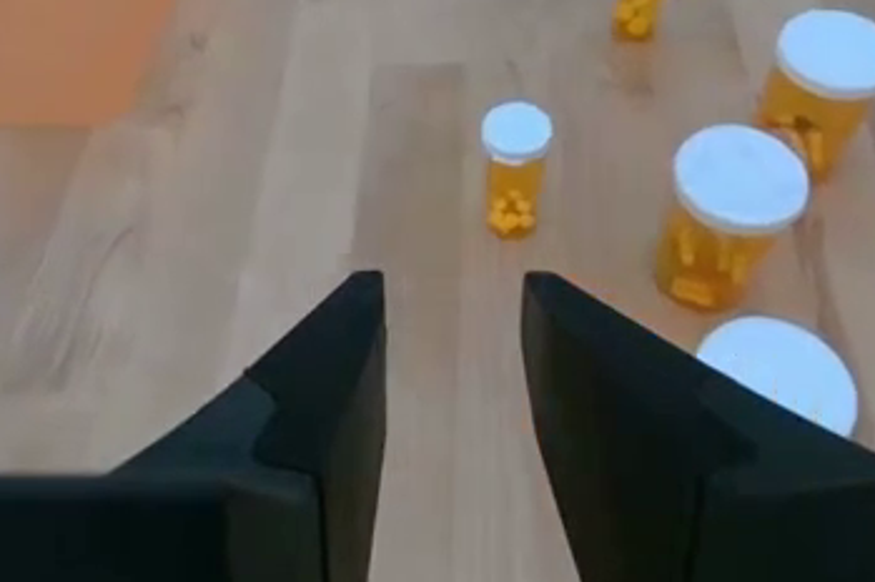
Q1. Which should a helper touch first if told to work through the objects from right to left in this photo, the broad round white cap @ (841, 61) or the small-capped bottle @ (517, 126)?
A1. The broad round white cap.

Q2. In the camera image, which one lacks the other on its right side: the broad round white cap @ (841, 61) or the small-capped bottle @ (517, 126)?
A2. The broad round white cap.

